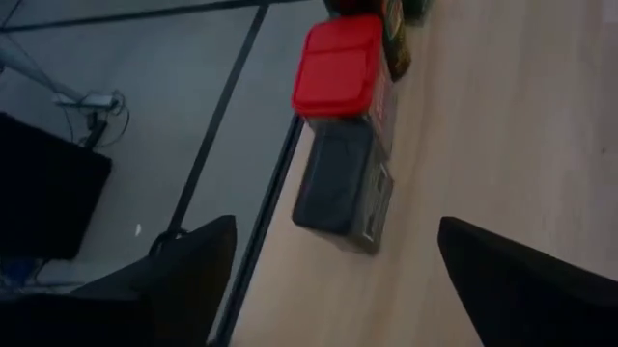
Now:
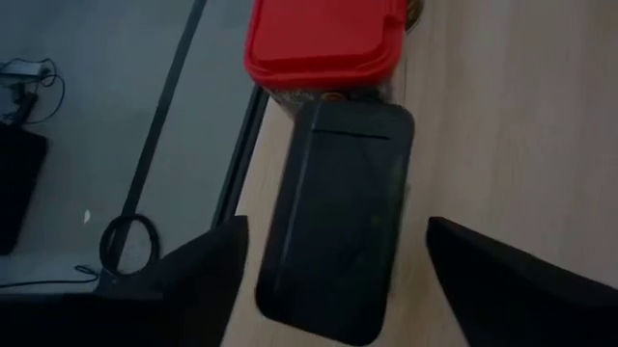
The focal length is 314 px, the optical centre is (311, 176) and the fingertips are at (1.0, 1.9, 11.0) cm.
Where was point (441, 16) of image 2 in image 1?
[421, 71]
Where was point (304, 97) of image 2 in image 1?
[322, 122]
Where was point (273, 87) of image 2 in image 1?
[307, 116]
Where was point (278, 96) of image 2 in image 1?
[310, 122]
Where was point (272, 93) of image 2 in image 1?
[306, 121]
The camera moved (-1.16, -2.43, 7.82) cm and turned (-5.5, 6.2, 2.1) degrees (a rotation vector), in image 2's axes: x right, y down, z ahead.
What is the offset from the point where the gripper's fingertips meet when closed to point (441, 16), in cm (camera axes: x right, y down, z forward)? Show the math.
In image 1: (421, 71)
Lens distortion: small
Without the rotation = (421, 71) rotated by (5.5, -6.2, -2.1) degrees = (383, 37)
Disparity in x = 383 - 441 = -58 px
Pixels from centre = 383 - 311 = 72 px
Depth = (focal length * move right - pixels from centre * move ahead) / disparity = (314 * (-1.16) - 72 * 7.82) / (-58) = (-364.24 - 563.04) / (-58) = -927.28 / (-58) = 16.0 cm
Right of the camera = (x - centre x) * depth / focal length = (441 - 311) * 16.0 / 314 = 6.6 cm
Down from the camera = (y - centre y) * depth / focal length = (16 - 176) * 16.0 / 314 = -8.2 cm
Offset = (right, down, depth) - fingertips = (6.6, -8.2, 16.0) - (1.0, 1.9, 11.0) = (5.6, -10.1, 5.0) cm
Between the fingers? no
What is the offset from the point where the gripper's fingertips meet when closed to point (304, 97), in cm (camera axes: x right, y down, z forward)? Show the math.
In image 1: (322, 122)
Lens distortion: small
Without the rotation = (322, 122) rotated by (5.5, -6.2, -2.1) degrees = (285, 90)
Disparity in x = 285 - 304 = -19 px
Pixels from centre = 285 - 311 = -26 px
Depth = (focal length * move right - pixels from centre * move ahead) / disparity = (314 * (-1.16) - (-26) * 7.82) / (-19) = (-364.24 - (-203.32)) / (-19) = -160.92 / (-19) = 8.5 cm
Right of the camera = (x - centre x) * depth / focal length = (304 - 311) * 8.5 / 314 = -0.2 cm
Down from the camera = (y - centre y) * depth / focal length = (97 - 176) * 8.5 / 314 = -2.1 cm
Offset = (right, down, depth) - fingertips = (-0.2, -2.1, 8.5) - (1.0, 1.9, 11.0) = (-1.2, -4.0, -2.5) cm
Between the fingers? no
